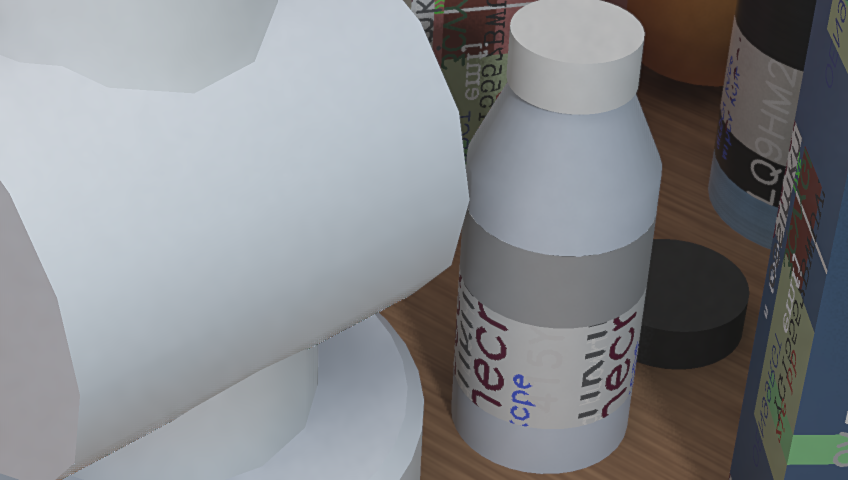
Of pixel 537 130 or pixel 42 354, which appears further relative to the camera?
pixel 537 130

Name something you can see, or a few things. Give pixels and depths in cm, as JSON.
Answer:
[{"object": "cap", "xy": [691, 306], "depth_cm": 50.0}]

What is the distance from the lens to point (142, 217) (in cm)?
34.8

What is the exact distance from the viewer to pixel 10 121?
0.343 meters

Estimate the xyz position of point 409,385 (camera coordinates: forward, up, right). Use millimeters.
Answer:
(437, -34, -3)

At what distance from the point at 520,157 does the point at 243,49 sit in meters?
0.079

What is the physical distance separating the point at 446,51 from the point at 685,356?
110mm

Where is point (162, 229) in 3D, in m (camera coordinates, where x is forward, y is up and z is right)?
(0.350, 0.002, -0.049)

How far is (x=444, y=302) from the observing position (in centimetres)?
51.9

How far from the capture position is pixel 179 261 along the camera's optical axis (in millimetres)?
353

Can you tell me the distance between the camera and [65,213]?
0.340m

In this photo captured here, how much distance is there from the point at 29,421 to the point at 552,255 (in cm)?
12.5

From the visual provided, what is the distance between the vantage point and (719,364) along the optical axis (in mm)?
502

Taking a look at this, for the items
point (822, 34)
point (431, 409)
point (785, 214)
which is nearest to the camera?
point (822, 34)

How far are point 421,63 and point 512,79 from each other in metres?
0.035

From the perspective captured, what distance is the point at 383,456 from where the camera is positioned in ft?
1.367

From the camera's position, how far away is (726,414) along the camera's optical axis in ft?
1.593

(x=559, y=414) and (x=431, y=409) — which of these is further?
(x=431, y=409)
